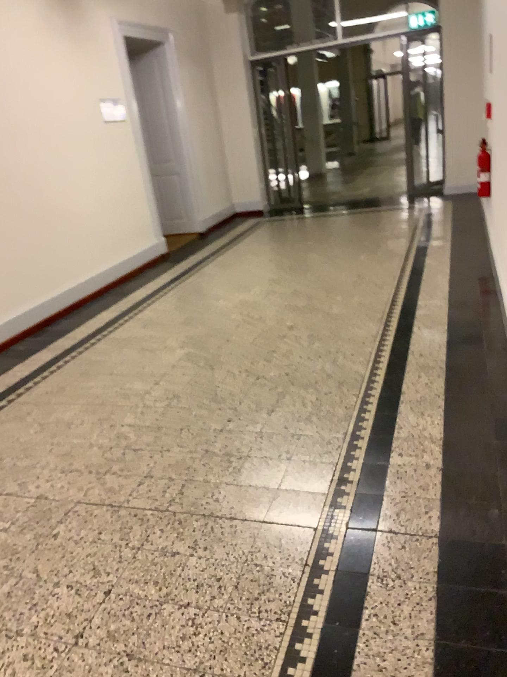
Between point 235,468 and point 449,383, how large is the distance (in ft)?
3.91

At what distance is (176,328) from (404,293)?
1.70 m

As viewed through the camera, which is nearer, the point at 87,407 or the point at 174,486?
the point at 174,486

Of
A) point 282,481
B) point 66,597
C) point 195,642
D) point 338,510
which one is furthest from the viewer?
point 282,481

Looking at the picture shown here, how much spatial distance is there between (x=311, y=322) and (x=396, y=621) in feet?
8.18

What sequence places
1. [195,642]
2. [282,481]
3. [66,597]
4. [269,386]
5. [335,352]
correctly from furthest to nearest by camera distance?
1. [335,352]
2. [269,386]
3. [282,481]
4. [66,597]
5. [195,642]

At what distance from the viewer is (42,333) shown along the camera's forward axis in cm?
450

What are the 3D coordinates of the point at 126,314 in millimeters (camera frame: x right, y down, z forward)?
(-1045, -136, 4715)

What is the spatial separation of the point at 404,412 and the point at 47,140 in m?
3.81

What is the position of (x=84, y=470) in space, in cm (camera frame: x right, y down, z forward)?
(-75, 62, 254)

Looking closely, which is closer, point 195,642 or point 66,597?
point 195,642

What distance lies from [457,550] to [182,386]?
5.98 ft

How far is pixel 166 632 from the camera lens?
5.41ft

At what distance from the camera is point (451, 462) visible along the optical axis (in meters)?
2.22

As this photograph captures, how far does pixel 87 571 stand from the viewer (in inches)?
76.4

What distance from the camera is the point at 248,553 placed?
1.92 m

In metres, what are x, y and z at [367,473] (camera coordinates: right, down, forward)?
(0.46, 0.57, 2.28)

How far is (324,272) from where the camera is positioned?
16.3ft

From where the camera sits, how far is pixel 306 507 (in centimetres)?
210

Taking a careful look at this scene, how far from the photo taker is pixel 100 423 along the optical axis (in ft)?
9.71

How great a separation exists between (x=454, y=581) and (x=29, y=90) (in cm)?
463

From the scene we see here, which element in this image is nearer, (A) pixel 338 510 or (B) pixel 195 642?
(B) pixel 195 642

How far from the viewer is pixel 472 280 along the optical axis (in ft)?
13.9
